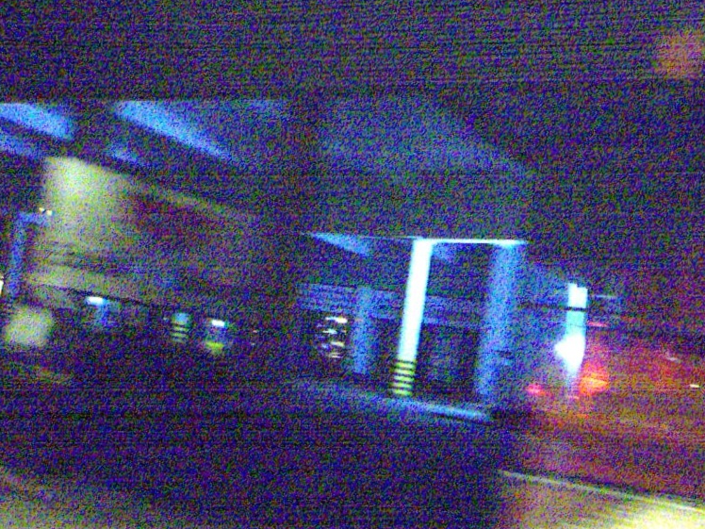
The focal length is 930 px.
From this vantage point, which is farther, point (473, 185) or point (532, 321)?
point (473, 185)

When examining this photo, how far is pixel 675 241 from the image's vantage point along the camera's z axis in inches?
849

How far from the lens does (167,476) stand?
9537 millimetres

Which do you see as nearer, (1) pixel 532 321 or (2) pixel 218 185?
(1) pixel 532 321

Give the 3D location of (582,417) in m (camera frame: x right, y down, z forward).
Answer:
(5.55, 3.56, 22.44)

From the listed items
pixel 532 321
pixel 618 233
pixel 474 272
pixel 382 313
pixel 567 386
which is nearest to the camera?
pixel 618 233

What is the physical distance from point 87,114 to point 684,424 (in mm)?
13922

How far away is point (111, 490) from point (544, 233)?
54.3 ft

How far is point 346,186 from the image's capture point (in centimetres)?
3047

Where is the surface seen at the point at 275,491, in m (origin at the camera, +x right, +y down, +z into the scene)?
(-0.78, 2.23, 9.31)

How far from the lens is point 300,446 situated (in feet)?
40.8

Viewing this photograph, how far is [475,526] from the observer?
8.79 m

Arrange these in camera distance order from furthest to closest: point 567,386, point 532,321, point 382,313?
point 382,313
point 567,386
point 532,321

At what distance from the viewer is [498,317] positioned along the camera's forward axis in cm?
3593

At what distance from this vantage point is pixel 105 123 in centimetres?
1691

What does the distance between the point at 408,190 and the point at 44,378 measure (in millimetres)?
21755

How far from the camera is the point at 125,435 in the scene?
11.0m

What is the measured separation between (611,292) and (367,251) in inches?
640

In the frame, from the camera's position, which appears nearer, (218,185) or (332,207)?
(332,207)

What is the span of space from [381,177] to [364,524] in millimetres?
19290

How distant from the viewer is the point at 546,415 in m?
22.4

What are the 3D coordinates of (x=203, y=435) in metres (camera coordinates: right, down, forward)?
(-1.88, 2.06, 11.45)

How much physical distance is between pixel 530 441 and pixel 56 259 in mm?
11485
